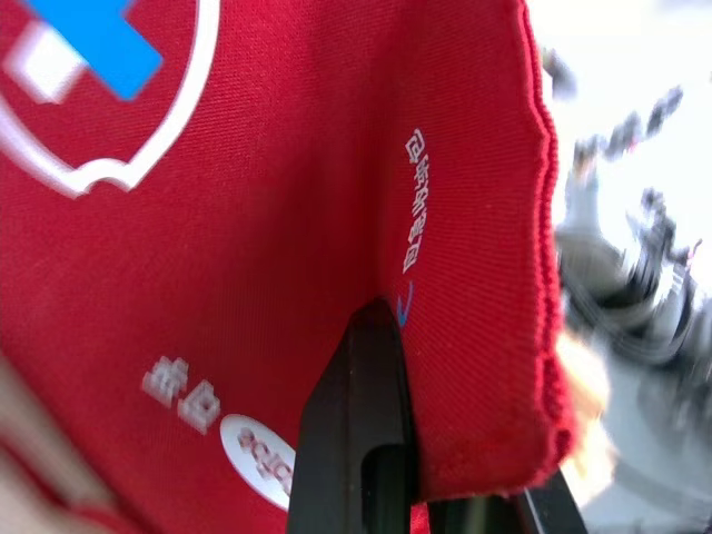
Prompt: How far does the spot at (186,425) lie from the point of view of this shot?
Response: 12.3 centimeters

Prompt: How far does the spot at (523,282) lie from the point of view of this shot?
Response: 5.3 centimeters

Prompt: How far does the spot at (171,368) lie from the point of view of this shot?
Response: 11.7 centimeters

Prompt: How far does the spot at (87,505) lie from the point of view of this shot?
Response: 14.0 centimeters

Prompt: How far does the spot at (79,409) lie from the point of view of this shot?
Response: 12.8 centimeters

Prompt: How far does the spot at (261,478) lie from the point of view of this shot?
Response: 12.4 centimeters

